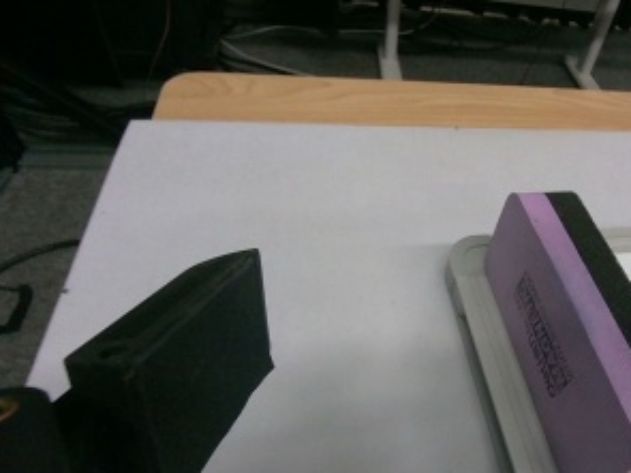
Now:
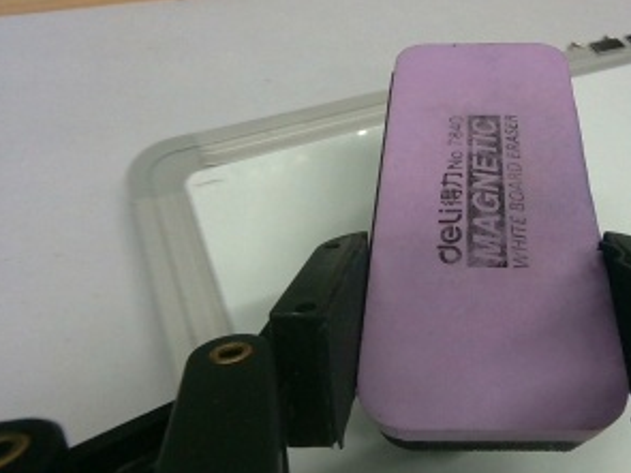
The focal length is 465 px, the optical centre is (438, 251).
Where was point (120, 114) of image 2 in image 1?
[426, 206]
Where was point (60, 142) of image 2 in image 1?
[389, 219]
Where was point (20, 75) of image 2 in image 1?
[361, 167]
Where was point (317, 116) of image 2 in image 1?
hidden
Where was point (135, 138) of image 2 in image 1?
[437, 225]
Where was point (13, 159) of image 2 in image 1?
[362, 226]
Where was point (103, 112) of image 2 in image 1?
[414, 202]
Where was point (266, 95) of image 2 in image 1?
hidden
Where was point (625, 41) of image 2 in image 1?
out of view
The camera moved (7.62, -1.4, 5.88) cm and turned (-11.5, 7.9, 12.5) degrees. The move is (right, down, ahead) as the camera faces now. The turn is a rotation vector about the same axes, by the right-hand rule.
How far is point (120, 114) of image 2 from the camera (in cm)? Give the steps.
Match in image 1: (426, 206)
Lens distortion: small
Without the rotation = (426, 206) rotated by (11.5, -7.9, -12.5) degrees = (339, 119)
Shift in x = 339 - 120 = 219 px
Pixels from centre = 339 - 438 = -99 px
Depth = (focal length * move right - pixels from centre * move ahead) / shift = (465 * 7.62 - (-99) * 5.88) / 219 = (3543.3 - (-582.12)) / 219 = 4125.42 / 219 = 18.8 cm
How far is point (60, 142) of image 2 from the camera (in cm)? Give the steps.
Match in image 1: (389, 219)
Lens distortion: small
Without the rotation = (389, 219) rotated by (11.5, -7.9, -12.5) degrees = (304, 141)
Shift in x = 304 - 60 = 244 px
Pixels from centre = 304 - 438 = -134 px
Depth = (focal length * move right - pixels from centre * move ahead) / shift = (465 * 7.62 - (-134) * 5.88) / 244 = (3543.3 - (-787.92)) / 244 = 4331.22 / 244 = 17.8 cm
